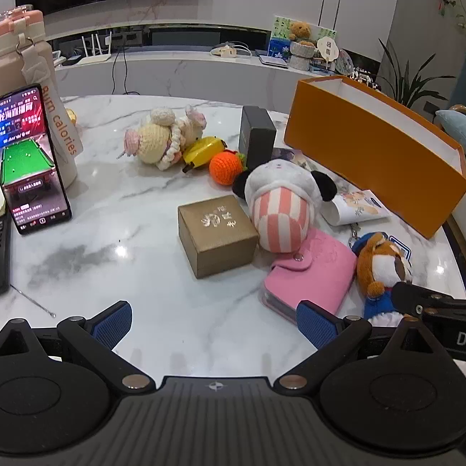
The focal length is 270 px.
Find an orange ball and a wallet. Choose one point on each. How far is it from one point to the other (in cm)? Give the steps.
Orange ball: pixel (225, 165), depth ≈ 31.4 cm
Wallet: pixel (317, 274), depth ≈ 23.9 cm
Gap across the image ≈ 14.8 cm
Depth gap = 31.4 - 23.9 = 7.5 cm
Distance = sqrt(gap across the image^2 + depth gap^2) = sqrt(14.8^2 + 7.5^2) = 16.6 cm
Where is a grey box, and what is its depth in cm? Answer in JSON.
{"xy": [257, 136], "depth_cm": 31.4}
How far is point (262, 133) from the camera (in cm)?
31.1
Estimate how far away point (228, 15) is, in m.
1.144
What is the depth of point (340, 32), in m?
1.139
